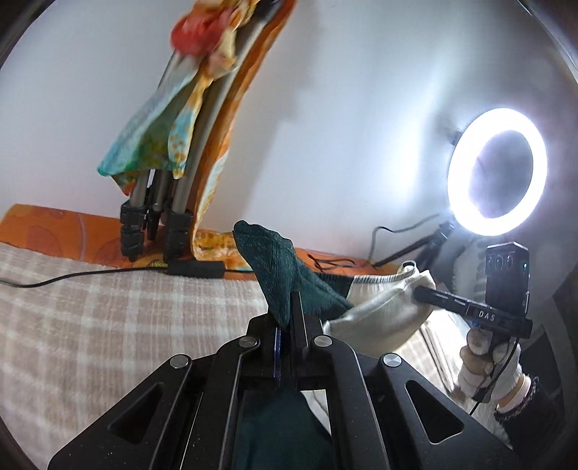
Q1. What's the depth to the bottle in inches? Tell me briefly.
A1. I don't see the bottle anywhere in the frame.

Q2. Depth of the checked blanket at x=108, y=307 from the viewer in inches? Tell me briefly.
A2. 6.7 inches.

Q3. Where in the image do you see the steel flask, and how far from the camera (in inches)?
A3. There isn't a steel flask in this view.

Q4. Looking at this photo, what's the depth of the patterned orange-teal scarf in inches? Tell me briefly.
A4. Depth: 5.7 inches.

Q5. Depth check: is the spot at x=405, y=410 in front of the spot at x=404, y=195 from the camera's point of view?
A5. Yes

